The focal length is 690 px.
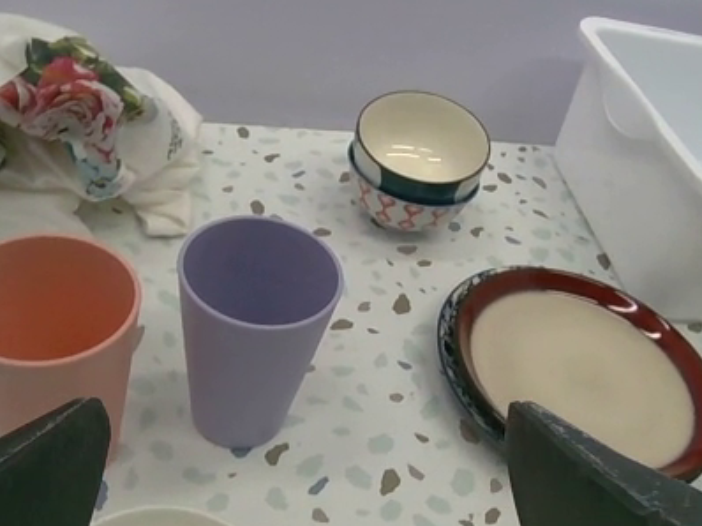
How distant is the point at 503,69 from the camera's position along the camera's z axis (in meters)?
0.765

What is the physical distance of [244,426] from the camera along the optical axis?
40.0 centimetres

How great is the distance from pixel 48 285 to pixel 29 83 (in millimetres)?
136

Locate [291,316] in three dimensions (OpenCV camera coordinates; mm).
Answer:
(-36, 33, 413)

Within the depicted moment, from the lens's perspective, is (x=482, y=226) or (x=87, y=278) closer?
(x=87, y=278)

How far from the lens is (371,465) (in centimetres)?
43.3

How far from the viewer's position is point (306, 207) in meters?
0.619

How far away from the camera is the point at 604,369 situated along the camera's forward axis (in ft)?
1.685

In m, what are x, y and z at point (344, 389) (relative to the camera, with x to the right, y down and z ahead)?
(-0.004, 0.088, 0.475)

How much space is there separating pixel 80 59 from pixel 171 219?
0.147m

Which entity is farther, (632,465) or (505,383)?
(505,383)

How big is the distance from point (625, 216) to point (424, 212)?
0.187m

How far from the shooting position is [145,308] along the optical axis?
1.615 ft

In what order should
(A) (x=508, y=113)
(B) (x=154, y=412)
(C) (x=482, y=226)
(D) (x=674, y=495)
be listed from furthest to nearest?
(A) (x=508, y=113) → (C) (x=482, y=226) → (B) (x=154, y=412) → (D) (x=674, y=495)

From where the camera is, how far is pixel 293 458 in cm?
42.6

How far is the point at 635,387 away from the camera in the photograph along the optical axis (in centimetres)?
50.5

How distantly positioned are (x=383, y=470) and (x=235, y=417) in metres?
0.106

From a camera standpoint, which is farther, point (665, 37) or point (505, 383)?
point (665, 37)

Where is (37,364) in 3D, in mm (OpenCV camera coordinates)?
(-133, 43, 287)

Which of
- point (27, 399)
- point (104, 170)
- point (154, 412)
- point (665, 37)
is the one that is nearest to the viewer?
point (27, 399)

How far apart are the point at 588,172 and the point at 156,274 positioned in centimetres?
42.3

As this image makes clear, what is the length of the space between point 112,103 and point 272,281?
157 mm

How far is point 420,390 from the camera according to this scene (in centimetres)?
48.8
